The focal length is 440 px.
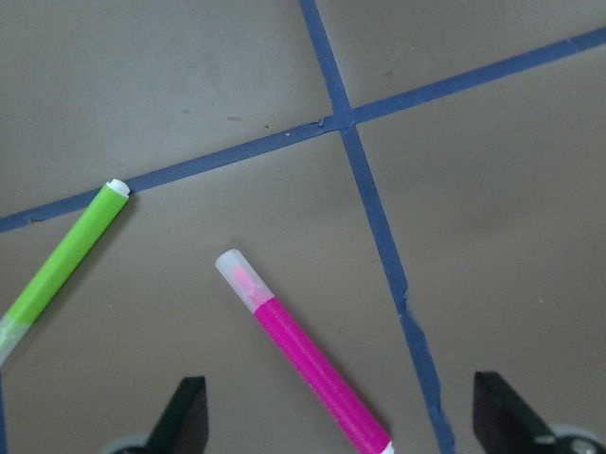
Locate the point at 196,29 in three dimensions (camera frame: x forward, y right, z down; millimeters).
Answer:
(287, -71, -129)

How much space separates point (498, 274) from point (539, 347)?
0.040 metres

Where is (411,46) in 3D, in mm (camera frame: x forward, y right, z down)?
(264, 64, -108)

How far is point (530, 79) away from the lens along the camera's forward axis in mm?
250

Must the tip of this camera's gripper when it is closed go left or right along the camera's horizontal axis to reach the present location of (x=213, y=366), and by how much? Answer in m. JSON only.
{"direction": "left", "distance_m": 0.062}

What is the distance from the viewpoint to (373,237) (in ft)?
0.799

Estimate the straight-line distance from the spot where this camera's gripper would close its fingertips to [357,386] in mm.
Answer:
75

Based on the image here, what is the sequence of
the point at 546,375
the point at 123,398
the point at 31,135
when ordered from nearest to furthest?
the point at 546,375, the point at 123,398, the point at 31,135

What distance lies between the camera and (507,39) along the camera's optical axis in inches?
10.12

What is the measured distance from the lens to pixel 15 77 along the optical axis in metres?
0.300

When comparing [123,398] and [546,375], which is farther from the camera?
[123,398]

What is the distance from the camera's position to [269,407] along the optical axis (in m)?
0.232

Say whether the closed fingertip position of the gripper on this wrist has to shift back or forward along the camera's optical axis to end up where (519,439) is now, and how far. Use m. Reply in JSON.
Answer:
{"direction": "back", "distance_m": 0.046}

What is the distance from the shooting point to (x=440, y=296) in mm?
232

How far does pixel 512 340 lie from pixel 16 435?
0.277m

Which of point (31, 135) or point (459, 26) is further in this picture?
point (31, 135)

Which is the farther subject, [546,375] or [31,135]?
[31,135]

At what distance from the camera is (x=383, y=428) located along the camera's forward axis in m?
0.218

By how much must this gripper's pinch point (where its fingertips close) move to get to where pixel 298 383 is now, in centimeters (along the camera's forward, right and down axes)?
(7.3, -1.5, 2.5)

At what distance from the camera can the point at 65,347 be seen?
255 millimetres

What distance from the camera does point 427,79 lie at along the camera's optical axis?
10.17 inches

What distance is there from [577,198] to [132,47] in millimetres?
285

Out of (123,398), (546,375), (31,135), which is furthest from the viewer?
(31,135)

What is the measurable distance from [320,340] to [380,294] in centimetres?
4.1

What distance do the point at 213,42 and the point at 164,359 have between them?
19.8 cm

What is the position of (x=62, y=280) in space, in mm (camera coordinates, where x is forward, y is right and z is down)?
(256, -141, 31)

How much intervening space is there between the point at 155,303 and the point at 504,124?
0.728 feet
